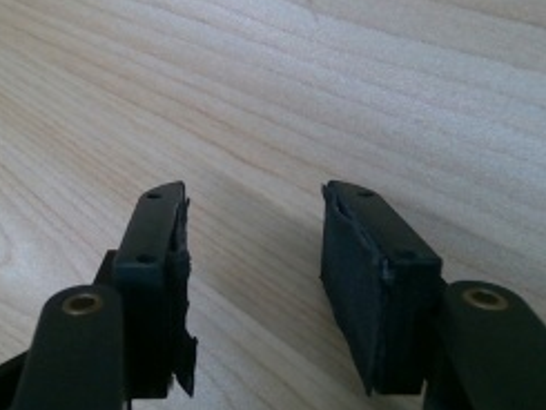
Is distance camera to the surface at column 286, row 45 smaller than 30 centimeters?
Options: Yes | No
Yes
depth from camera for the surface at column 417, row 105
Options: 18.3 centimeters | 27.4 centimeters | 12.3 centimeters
12.3 centimeters
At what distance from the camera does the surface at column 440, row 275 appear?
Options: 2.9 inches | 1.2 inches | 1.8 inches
2.9 inches
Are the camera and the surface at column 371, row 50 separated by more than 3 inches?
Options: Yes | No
Yes
